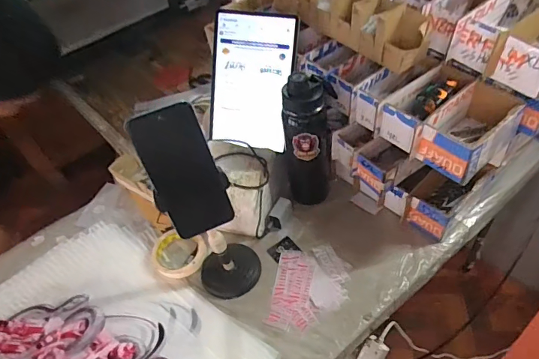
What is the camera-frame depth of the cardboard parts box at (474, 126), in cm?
67.6
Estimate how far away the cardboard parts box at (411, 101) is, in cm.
70.8
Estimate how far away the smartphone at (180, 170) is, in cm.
50.0
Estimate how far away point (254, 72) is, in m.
0.784
